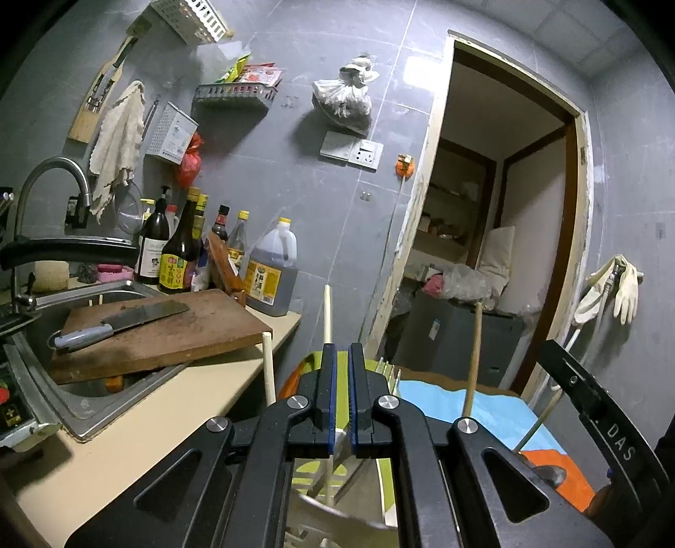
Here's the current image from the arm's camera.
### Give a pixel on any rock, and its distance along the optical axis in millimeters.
I don't see any rock in this image.

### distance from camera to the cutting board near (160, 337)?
The z-distance from the camera to the cutting board near (160, 337) is 315 mm.

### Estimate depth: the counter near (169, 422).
In camera coordinates, the counter near (169, 422) has a depth of 203 mm.

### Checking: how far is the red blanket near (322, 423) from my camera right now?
No red blanket in view, so I can't say.

